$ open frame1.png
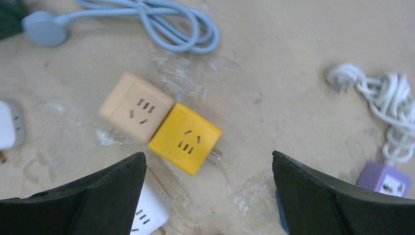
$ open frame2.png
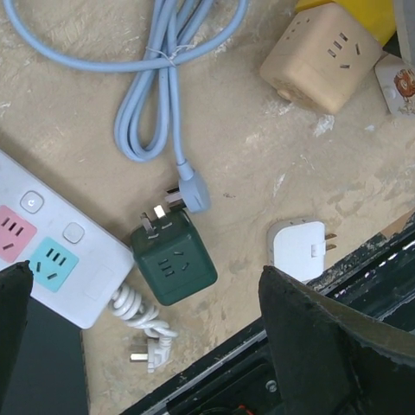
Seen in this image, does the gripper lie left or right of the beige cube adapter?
left

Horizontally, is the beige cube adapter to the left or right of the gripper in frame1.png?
left

